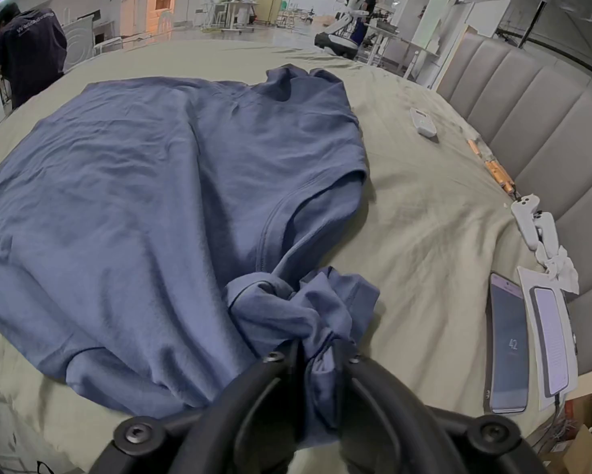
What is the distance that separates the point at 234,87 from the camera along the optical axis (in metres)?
0.309

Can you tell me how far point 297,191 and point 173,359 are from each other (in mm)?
160

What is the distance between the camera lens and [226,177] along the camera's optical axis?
0.668ft

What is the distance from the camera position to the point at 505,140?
15.87 inches

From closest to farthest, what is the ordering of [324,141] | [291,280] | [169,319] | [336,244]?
[169,319], [291,280], [336,244], [324,141]

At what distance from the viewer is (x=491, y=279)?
0.660ft

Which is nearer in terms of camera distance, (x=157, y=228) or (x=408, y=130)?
(x=157, y=228)

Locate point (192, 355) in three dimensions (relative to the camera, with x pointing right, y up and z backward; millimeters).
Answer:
(-62, -68, -113)

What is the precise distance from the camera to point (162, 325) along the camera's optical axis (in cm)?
11.9

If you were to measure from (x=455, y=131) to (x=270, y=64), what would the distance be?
1.715 feet

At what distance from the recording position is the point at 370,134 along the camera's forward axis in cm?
32.9

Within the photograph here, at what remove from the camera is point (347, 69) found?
59.9cm

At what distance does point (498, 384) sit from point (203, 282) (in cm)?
27.8

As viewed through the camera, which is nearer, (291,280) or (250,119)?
(291,280)

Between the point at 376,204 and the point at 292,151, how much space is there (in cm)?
11.0

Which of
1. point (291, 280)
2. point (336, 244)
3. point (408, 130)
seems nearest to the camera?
point (291, 280)

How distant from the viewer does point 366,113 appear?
379 mm

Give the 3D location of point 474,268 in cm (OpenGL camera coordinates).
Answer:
(20.6, -3.5, -20.9)

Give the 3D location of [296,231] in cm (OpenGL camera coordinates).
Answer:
(0.0, 0.4, -17.8)

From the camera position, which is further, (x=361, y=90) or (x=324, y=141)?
(x=361, y=90)

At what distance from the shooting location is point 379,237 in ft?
0.687

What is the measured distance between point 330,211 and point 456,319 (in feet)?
0.523

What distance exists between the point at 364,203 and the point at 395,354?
15.2cm
